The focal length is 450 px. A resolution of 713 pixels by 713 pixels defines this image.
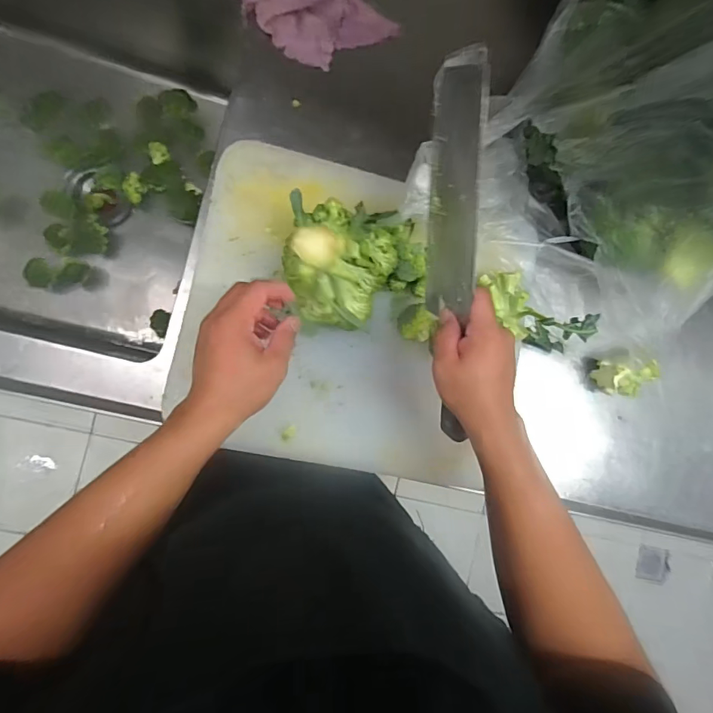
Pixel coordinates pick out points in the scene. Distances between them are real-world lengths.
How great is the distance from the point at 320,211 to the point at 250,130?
161 mm

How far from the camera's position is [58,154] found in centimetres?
78.5

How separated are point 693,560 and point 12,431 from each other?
217.0 centimetres

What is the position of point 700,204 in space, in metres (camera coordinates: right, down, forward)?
(0.349, -0.154, 0.452)

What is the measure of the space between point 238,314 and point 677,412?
23.60 inches

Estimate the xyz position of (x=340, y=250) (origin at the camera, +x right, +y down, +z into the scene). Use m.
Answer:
(-0.014, -0.093, 0.398)

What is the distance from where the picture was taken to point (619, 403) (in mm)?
600

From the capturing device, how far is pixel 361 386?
0.517 m

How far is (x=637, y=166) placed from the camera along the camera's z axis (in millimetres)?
440

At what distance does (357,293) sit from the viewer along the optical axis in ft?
1.576

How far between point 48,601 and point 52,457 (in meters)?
1.218

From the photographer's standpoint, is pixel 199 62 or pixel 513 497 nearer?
pixel 513 497

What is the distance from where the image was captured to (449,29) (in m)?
0.632

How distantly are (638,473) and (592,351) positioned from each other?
0.184 meters

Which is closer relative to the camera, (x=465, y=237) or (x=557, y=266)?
(x=465, y=237)

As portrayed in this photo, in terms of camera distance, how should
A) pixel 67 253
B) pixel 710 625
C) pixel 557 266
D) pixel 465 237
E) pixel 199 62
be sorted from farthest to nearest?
pixel 710 625, pixel 199 62, pixel 67 253, pixel 557 266, pixel 465 237

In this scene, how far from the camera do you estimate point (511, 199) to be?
1.633 ft

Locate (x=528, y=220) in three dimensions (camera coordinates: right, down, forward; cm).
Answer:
(21.2, -16.6, 55.2)

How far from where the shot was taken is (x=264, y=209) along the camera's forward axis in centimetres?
50.3

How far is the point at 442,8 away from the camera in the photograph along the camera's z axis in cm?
61.8

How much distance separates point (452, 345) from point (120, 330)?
0.650m

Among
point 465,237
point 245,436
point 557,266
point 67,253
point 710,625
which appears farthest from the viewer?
point 710,625

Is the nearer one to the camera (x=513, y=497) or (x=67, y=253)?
(x=513, y=497)
